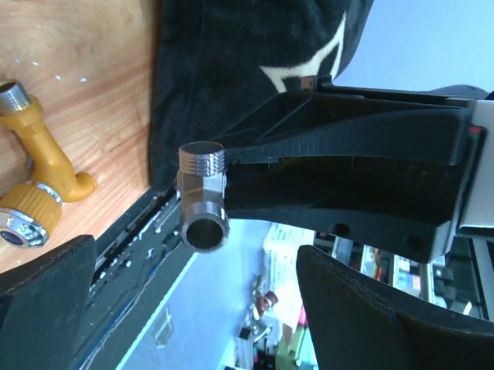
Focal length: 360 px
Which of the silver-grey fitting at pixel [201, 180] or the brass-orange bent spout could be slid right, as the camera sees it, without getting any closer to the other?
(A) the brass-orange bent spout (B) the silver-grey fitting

B

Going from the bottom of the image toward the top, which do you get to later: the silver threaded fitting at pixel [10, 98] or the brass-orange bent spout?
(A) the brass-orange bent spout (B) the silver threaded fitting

B

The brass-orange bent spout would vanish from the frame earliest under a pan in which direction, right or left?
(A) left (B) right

B

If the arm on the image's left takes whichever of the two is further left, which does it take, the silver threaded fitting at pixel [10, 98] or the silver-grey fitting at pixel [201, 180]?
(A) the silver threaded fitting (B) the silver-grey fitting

A

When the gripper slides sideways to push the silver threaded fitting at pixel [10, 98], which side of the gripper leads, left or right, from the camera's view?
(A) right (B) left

B

